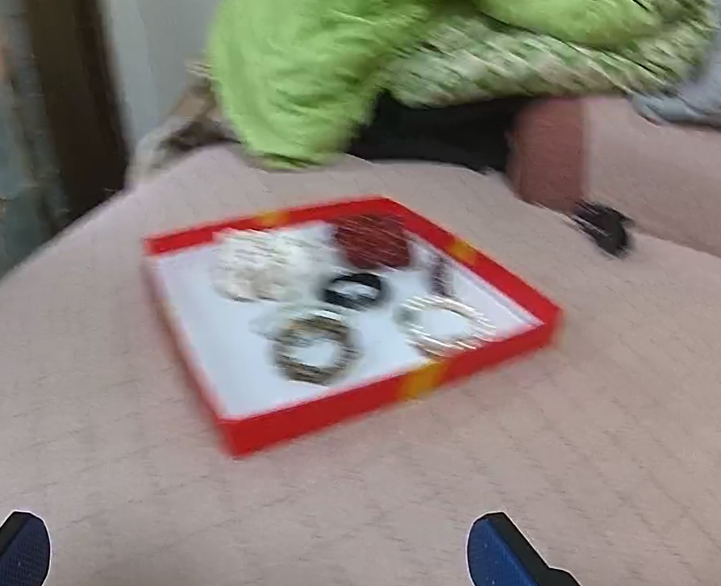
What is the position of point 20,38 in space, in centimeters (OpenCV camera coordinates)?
(-61.4, -53.9, 71.1)

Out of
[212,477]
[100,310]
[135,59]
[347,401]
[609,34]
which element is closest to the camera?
[212,477]

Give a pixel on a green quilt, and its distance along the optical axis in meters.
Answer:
(393, 10), 0.676 meters

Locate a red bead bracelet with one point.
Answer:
(373, 240)

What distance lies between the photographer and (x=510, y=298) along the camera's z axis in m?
0.409

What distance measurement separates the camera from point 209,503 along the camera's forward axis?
0.744 feet

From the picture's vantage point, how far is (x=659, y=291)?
46.8 cm

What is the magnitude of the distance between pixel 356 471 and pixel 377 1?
68.0cm

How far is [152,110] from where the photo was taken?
1.094 m

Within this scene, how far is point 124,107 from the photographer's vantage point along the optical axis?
3.328 ft

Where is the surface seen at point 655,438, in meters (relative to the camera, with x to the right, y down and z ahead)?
(0.208, 0.087, 0.287)

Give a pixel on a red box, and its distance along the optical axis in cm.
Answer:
(376, 398), 28.4 cm

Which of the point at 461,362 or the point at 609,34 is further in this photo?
the point at 609,34

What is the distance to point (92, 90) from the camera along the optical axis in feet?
3.053

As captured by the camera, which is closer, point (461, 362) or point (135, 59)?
point (461, 362)

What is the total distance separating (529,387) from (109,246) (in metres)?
0.451

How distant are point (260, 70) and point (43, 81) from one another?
1.651 feet

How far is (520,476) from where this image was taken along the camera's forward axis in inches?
10.10

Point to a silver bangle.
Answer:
[444,321]

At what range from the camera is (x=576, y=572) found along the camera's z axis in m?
0.201

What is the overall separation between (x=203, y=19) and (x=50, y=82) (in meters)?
0.368

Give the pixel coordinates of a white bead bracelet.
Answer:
(256, 265)

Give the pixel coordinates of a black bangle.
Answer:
(356, 292)
